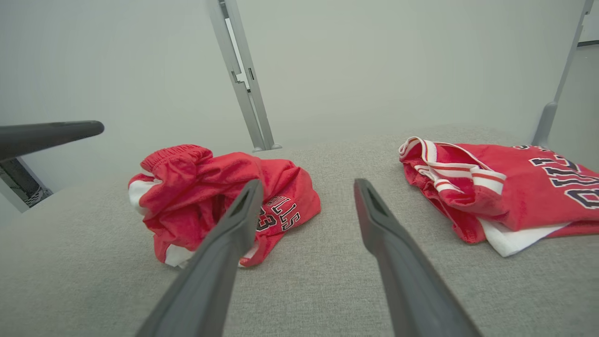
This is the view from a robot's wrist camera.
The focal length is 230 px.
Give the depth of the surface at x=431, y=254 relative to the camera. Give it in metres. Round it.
0.22 m
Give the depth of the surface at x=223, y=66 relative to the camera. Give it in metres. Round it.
0.70 m
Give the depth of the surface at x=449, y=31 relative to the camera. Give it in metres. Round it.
0.63 m
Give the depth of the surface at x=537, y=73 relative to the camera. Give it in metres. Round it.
0.68 m
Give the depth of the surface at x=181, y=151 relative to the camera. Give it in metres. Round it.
0.22 m
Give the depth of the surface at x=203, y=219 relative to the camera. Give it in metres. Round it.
0.23 m
